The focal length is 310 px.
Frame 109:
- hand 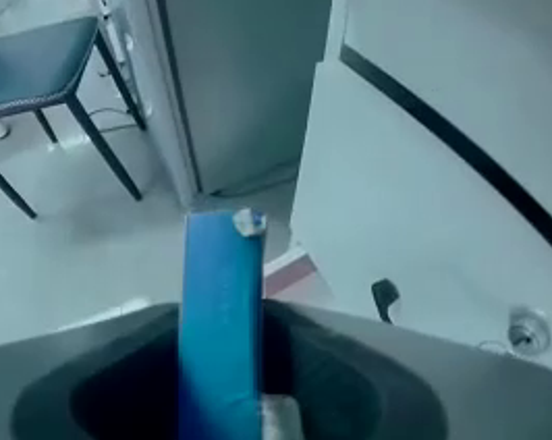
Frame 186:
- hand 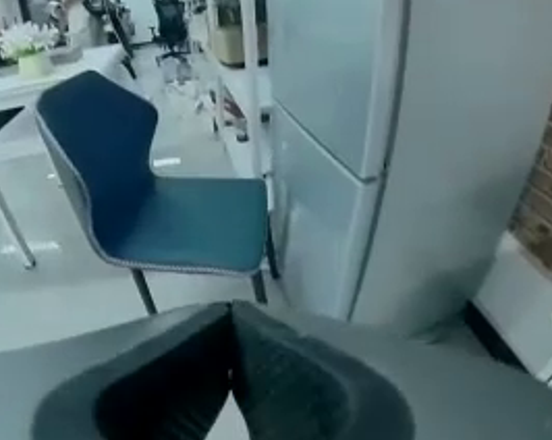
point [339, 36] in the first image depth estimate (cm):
15.3
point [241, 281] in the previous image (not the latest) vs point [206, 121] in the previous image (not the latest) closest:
point [241, 281] in the previous image (not the latest)
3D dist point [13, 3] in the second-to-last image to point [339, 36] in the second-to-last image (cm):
305.4
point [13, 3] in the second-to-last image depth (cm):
163.0
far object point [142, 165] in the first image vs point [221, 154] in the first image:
point [142, 165] in the first image
